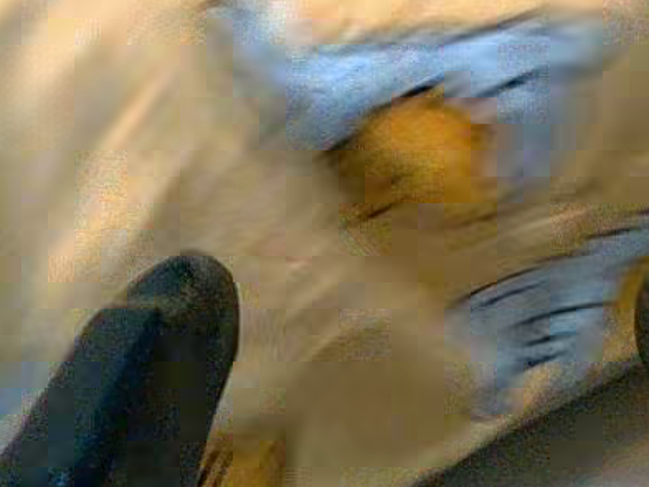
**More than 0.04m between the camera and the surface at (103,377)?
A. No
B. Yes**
B.

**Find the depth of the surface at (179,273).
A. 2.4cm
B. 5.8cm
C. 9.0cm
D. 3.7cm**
C.

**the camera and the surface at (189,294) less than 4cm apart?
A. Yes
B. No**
B.

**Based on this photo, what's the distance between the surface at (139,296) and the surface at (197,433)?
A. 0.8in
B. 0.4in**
A.

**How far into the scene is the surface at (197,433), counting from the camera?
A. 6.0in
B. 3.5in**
B.

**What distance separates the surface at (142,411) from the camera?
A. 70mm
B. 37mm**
A.

